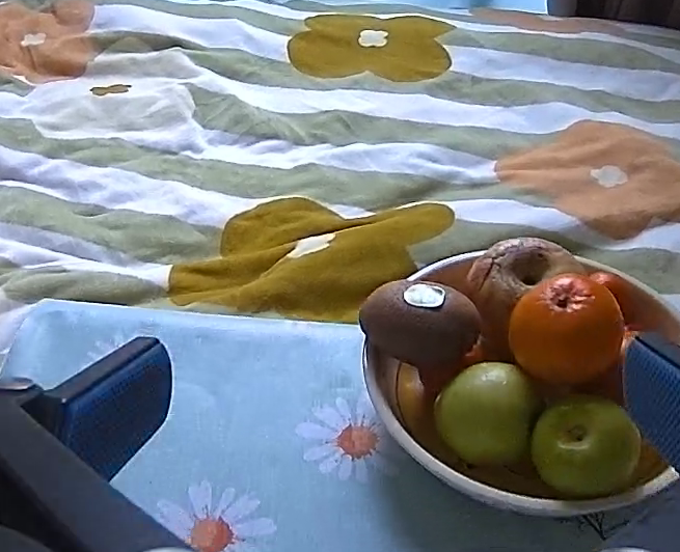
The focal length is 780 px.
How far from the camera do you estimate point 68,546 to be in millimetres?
72

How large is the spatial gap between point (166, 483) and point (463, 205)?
1.845 ft

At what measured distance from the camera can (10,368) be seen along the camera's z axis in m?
0.423

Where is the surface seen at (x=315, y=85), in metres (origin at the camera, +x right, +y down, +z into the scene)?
(-0.038, -0.279, 1.114)

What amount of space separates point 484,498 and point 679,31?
4.360 feet

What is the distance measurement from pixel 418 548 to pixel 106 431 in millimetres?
266

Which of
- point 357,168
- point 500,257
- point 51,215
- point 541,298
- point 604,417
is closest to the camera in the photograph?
point 604,417

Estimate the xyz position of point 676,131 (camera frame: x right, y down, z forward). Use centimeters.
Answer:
(49.3, -20.4, 104.5)

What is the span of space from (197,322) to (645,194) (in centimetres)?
64.5

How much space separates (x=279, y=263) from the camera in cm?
79.1

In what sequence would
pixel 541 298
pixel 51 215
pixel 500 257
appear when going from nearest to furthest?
pixel 541 298 → pixel 500 257 → pixel 51 215

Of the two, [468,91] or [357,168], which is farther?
[468,91]

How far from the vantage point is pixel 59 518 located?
0.243 feet

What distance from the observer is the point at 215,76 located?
110.6 cm

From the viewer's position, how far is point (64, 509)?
0.248 feet

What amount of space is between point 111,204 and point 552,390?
0.659 metres

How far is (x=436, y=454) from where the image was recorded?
38.4 centimetres

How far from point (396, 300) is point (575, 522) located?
14.9 cm

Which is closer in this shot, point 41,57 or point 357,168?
point 357,168

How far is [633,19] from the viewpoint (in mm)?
1478

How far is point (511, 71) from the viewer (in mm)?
1149

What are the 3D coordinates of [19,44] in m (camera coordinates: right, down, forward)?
(-0.549, -0.374, 1.186)

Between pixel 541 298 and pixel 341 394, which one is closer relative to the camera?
pixel 541 298
